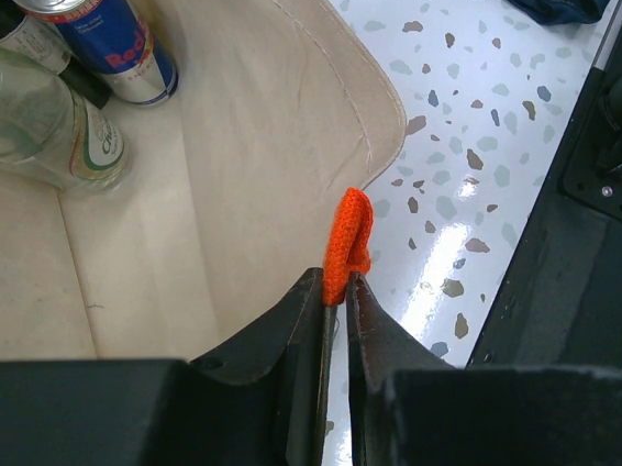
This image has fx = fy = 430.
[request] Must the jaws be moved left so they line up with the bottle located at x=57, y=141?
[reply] yes
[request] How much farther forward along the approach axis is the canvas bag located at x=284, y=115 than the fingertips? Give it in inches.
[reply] about 4.2 in
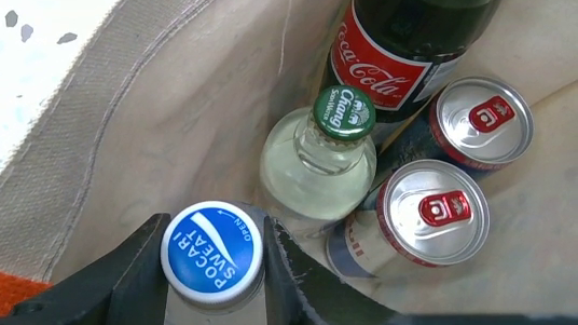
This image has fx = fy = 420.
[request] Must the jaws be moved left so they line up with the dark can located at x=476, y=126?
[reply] no
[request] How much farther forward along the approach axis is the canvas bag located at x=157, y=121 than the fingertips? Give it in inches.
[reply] about 0.9 in
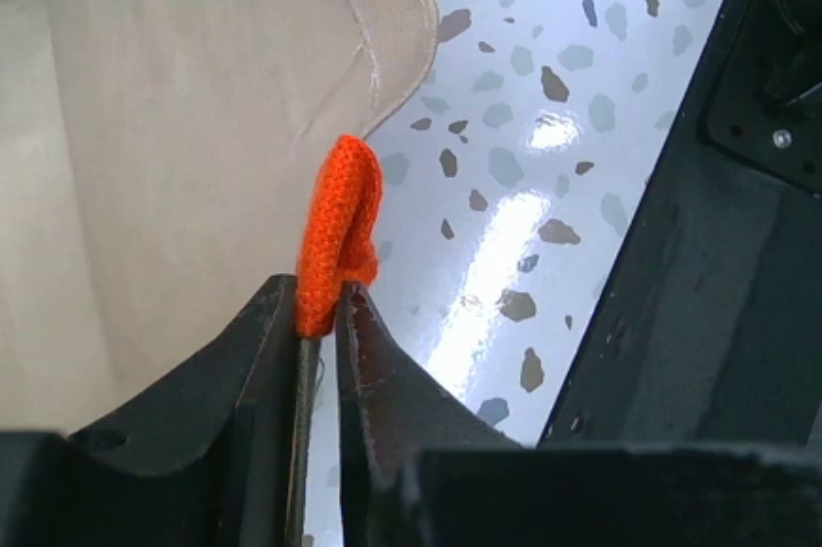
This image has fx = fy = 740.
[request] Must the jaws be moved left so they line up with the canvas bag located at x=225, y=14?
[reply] yes
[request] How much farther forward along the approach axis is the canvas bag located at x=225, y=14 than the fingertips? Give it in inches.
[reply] about 4.3 in
